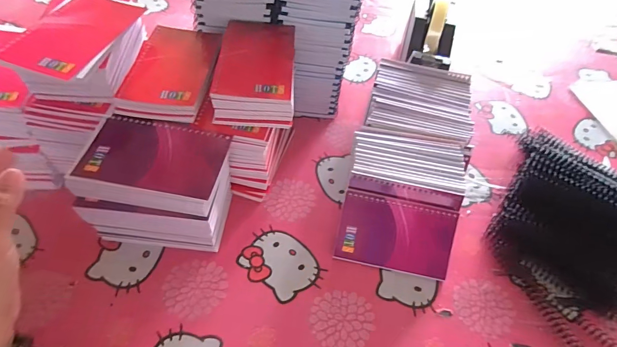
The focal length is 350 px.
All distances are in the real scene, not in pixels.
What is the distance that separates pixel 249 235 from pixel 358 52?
41.1 centimetres

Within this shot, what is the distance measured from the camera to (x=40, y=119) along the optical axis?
14.51 inches

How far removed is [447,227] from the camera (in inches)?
15.61

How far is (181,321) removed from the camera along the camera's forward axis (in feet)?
1.171

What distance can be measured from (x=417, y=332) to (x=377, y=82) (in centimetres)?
31.5

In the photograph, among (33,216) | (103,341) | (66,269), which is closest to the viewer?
(103,341)

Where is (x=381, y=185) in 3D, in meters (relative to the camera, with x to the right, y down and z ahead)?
(0.084, 0.014, 0.401)

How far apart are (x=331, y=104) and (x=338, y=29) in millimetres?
121

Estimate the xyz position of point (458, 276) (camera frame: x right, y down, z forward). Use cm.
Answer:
(17.6, 12.1, 40.6)

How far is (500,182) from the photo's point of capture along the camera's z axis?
0.488 metres

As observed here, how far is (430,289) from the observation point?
392mm

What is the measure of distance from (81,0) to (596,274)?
25.80 inches

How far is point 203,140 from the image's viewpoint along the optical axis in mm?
345

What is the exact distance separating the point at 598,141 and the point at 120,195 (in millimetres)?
677

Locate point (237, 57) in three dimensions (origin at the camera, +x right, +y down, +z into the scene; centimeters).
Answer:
(-7.6, -12.6, 37.5)

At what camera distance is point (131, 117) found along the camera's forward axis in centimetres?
35.7

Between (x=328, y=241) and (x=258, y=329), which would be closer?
(x=258, y=329)

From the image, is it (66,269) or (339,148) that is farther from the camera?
(339,148)

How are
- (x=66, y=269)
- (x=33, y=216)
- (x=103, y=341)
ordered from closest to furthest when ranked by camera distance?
(x=103, y=341), (x=66, y=269), (x=33, y=216)

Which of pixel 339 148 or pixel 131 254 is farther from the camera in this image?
pixel 339 148

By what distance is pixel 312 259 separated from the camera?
40.4 centimetres

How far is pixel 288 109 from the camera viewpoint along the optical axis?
0.355 metres

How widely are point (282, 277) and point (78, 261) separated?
0.740 ft
